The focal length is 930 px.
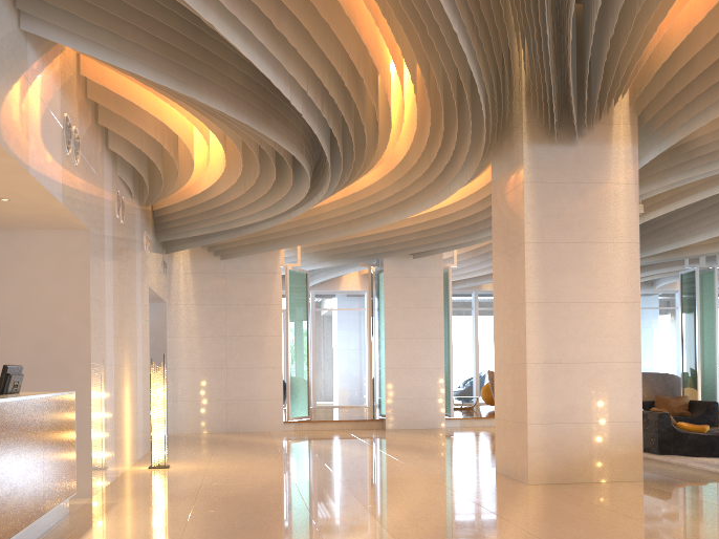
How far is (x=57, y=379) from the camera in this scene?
29.4ft

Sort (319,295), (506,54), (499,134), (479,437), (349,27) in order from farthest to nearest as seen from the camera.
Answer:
(319,295), (479,437), (499,134), (506,54), (349,27)

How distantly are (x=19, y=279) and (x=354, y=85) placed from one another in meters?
3.71

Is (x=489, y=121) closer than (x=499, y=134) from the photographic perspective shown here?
Yes

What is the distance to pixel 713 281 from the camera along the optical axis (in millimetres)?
20515

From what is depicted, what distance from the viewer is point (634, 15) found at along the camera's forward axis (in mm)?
7035

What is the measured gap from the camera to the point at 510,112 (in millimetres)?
10243

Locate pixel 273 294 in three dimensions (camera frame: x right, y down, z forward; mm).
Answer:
(-1774, 513, 19145)

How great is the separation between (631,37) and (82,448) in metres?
6.26

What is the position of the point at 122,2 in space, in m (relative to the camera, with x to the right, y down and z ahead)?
(-1.71, -1.90, 6.94)

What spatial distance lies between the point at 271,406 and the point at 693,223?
8830 millimetres

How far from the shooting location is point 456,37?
24.7 ft

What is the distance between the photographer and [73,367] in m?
8.98

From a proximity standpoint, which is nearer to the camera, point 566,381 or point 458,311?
point 566,381

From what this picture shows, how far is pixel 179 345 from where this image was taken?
1879cm

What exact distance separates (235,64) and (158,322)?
35.2ft

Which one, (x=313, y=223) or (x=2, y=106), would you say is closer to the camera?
(x=2, y=106)

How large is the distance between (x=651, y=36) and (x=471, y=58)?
5.62 ft

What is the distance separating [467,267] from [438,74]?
46.8 feet

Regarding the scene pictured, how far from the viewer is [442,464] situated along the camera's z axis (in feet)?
38.2

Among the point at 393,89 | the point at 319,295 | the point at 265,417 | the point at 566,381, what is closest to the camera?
the point at 566,381

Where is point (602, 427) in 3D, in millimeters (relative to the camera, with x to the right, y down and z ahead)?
(2530, 1640, 9551)

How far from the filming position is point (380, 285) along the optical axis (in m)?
19.6
